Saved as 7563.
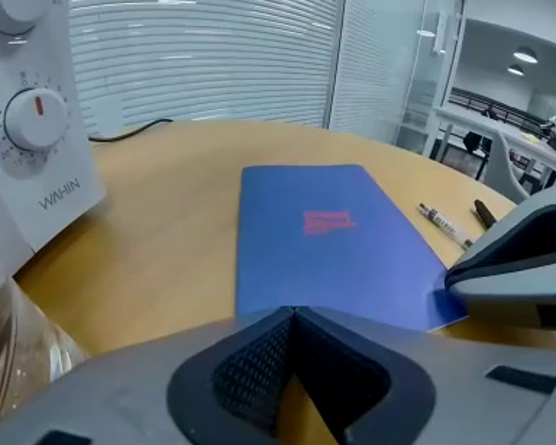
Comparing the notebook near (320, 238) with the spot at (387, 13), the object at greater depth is the spot at (387, 13).
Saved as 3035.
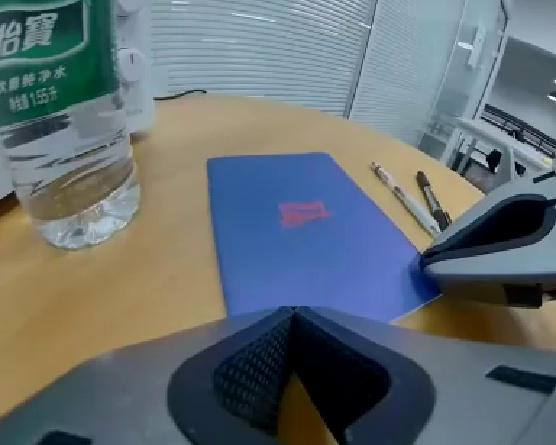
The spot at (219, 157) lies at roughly 9.7 inches from the camera.
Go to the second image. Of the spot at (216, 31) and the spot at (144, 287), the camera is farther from the spot at (216, 31).
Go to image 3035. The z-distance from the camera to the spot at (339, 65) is 32.7 inches.
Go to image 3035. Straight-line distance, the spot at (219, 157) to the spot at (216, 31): 23.1 inches.
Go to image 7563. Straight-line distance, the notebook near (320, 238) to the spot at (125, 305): 5.5 inches.
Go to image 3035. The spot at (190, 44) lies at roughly 20.0 inches from the camera.
